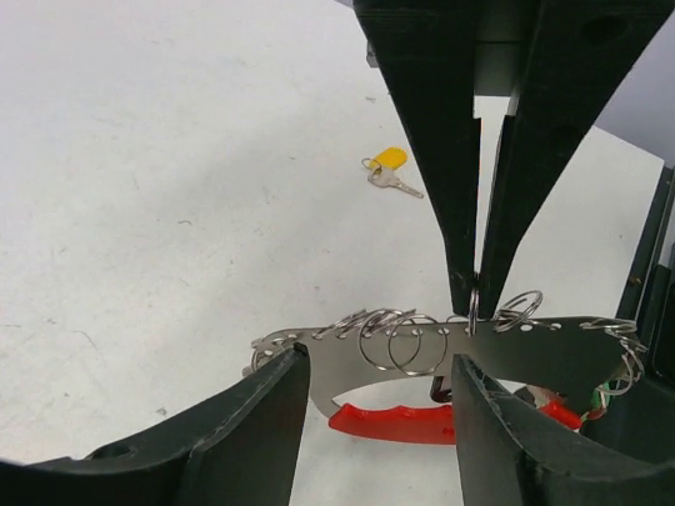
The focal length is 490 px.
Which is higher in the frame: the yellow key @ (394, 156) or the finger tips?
The yellow key @ (394, 156)
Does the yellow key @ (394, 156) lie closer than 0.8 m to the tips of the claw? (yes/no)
Yes
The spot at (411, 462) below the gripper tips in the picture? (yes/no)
Yes
